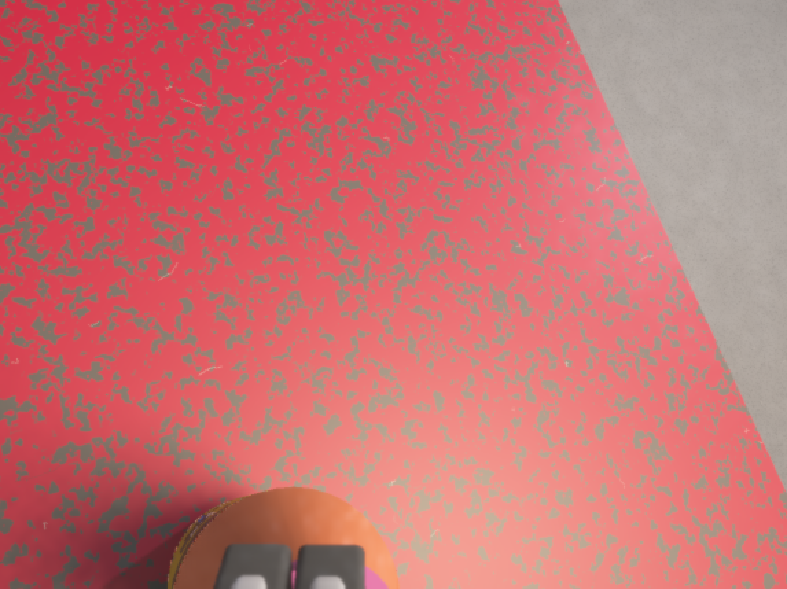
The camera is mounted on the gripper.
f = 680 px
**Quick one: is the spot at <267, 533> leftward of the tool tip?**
yep

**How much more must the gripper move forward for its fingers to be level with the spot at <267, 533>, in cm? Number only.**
6.0

